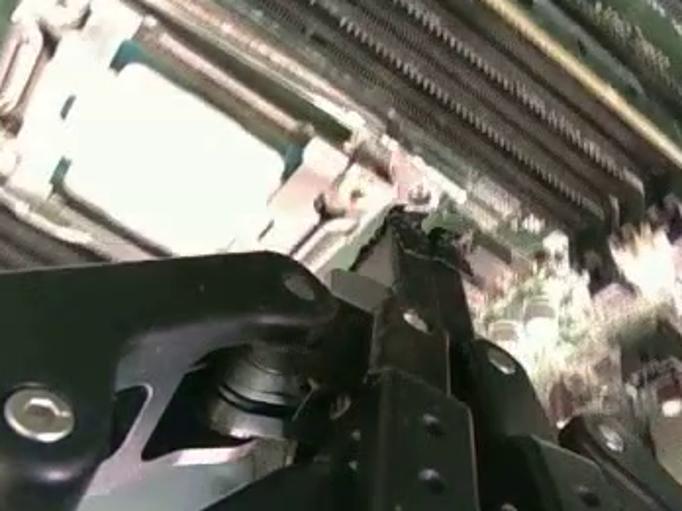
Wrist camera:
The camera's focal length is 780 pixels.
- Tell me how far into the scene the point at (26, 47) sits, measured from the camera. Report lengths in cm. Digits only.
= 15.9
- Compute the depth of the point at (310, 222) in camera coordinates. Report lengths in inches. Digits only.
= 7.0
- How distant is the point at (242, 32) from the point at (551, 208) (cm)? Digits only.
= 7.3
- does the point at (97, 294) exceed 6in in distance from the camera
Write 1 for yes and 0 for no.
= 0
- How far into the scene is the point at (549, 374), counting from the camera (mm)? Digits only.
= 207
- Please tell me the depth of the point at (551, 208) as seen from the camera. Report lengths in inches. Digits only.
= 6.6
